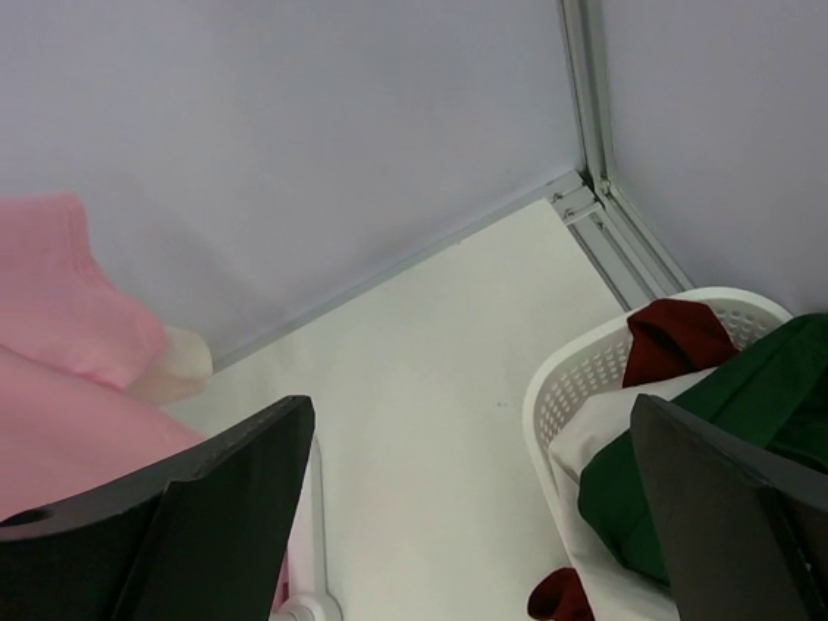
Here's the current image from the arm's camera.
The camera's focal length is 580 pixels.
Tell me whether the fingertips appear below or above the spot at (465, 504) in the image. above
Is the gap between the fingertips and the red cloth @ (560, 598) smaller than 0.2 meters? nope
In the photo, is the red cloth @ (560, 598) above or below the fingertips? below
